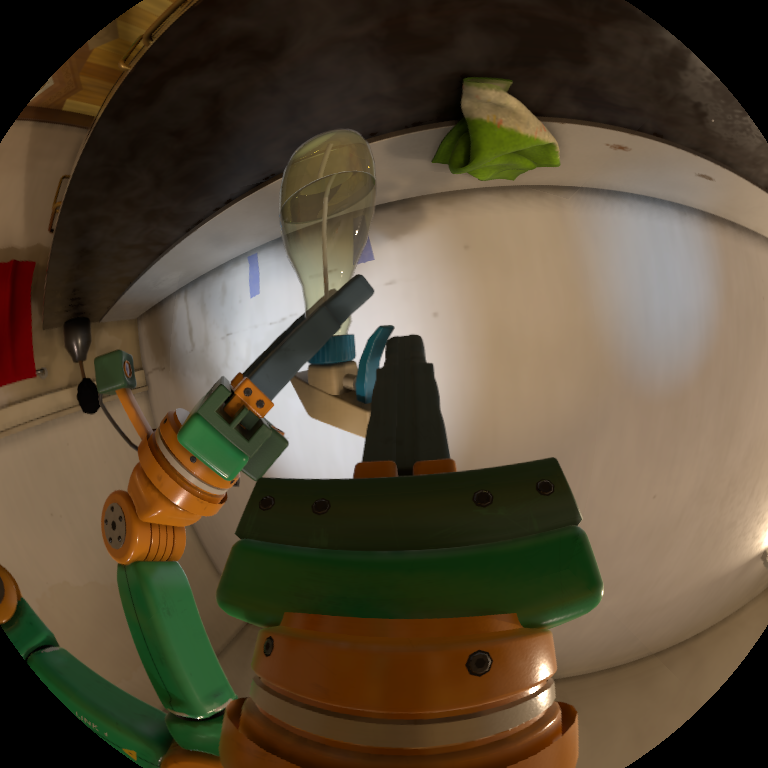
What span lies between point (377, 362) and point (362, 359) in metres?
0.011

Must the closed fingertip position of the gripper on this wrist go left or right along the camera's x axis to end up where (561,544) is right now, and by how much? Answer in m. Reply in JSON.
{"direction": "right", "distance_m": 0.021}

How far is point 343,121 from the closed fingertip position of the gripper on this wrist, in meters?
0.231

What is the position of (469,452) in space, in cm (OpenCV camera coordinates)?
(13.8, 11.0, 41.6)

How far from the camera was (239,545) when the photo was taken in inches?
1.94

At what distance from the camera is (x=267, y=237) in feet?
1.354

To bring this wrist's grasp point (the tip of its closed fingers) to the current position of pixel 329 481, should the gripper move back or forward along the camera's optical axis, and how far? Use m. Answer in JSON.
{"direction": "back", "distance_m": 0.101}

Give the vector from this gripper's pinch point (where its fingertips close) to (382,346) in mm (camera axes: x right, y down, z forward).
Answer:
(-14, -1, 2)

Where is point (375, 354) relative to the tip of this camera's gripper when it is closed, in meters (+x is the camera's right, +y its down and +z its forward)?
(-0.018, 0.004, 0.001)

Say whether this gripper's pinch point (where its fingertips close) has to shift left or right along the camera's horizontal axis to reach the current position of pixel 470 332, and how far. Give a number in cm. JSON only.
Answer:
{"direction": "right", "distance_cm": 11.2}

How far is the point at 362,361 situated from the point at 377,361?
0.034ft

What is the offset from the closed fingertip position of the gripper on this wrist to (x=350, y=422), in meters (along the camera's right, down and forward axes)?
(-0.035, 0.047, 0.011)

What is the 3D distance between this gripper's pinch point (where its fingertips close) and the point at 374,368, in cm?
2.4

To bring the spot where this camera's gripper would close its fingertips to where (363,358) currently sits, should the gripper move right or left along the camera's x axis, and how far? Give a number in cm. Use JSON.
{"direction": "left", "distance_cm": 2.6}

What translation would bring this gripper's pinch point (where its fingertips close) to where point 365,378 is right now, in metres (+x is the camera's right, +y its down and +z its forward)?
(-0.025, 0.019, 0.004)

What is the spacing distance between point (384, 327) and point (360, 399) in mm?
50

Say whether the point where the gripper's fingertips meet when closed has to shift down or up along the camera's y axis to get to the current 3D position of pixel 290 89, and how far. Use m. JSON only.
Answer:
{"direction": "up", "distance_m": 0.211}

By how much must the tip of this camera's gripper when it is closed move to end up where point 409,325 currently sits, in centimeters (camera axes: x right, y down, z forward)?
(2.5, -6.6, 23.9)

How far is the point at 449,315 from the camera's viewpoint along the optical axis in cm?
38.3

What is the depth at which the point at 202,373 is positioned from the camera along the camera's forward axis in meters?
0.590
